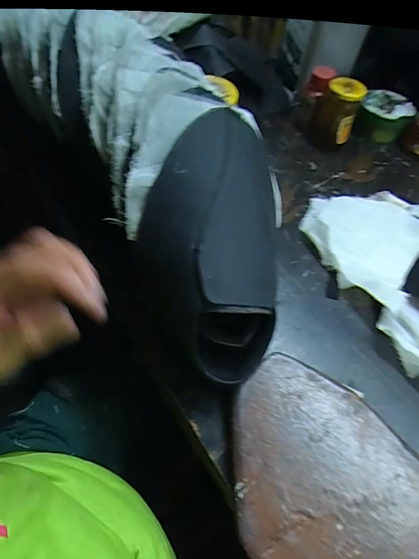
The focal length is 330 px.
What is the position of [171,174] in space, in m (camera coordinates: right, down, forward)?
(-0.035, -0.096, 0.303)

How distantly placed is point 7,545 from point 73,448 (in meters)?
0.227

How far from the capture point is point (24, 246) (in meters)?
0.213

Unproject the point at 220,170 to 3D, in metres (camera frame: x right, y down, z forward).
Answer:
(0.010, -0.101, 0.310)

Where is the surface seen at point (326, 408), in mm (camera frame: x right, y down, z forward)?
(117, 129, 334)

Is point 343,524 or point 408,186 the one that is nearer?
point 343,524

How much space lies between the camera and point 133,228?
321 millimetres

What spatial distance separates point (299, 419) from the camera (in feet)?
1.072

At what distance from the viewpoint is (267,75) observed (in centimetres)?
58.4

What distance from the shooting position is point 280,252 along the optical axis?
17.80 inches

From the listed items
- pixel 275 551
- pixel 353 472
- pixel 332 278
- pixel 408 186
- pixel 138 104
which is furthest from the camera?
pixel 408 186

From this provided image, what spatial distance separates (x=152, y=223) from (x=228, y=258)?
0.078 m

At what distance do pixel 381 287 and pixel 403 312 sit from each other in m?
0.038

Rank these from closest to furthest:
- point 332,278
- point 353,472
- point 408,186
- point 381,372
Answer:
point 353,472
point 381,372
point 332,278
point 408,186

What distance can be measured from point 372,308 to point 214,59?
1.525 ft

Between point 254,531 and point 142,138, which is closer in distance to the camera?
point 254,531

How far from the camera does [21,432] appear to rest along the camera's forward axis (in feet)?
1.334

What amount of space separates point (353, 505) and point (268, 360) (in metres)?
0.143

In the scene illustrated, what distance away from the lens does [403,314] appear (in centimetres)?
39.2

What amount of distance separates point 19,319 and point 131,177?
17.0 cm

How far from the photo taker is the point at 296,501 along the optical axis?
28.9 centimetres

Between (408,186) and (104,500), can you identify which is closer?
(104,500)

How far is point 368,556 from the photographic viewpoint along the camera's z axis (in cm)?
27.1
